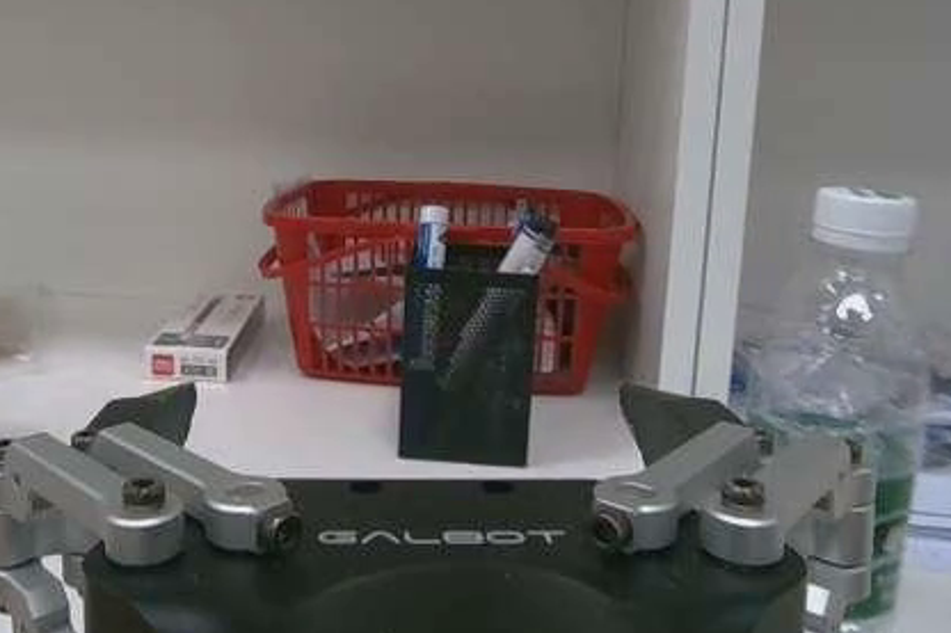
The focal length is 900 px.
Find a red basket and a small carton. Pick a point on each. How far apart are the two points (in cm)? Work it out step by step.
Red basket: at (339, 257), depth ~ 57.4 cm
Small carton: at (202, 343), depth ~ 61.4 cm
Offset across the image ~ 11.4 cm
Depth offset = 61.4 - 57.4 = 4.0 cm
Straight-line distance = sqrt(offset across the image**2 + depth offset**2) = sqrt(11.4**2 + 4.0**2) = 12.1 cm
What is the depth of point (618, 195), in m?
0.70
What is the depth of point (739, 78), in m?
0.47
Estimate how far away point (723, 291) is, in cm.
49.2
